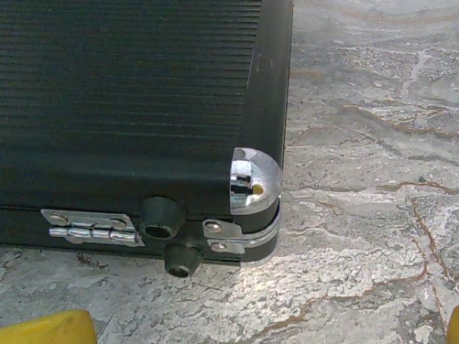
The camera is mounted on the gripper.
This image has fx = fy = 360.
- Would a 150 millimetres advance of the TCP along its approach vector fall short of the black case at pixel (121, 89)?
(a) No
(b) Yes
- (a) No
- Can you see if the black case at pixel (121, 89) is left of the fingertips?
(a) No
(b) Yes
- (b) Yes
